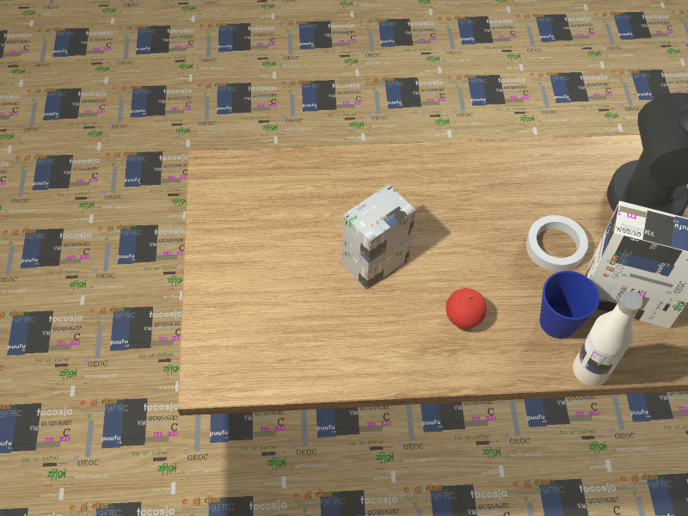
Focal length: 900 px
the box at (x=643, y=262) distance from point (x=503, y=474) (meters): 0.8
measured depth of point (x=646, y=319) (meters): 1.5
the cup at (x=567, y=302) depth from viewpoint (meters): 1.5
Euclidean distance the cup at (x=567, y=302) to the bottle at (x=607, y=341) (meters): 0.2
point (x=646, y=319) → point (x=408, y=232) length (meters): 0.4
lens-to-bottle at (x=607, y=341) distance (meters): 1.3
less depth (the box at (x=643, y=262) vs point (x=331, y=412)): box at (x=643, y=262)
